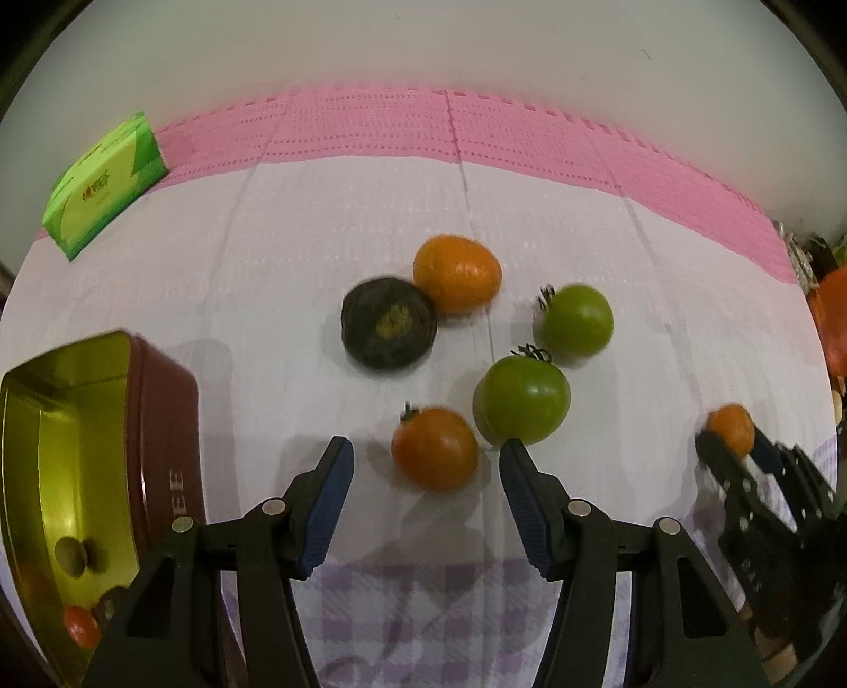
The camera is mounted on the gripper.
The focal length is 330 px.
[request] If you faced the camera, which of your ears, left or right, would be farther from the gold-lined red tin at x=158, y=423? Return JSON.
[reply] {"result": "left"}
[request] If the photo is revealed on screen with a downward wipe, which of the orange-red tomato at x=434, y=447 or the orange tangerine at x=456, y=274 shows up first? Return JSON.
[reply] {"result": "the orange tangerine"}
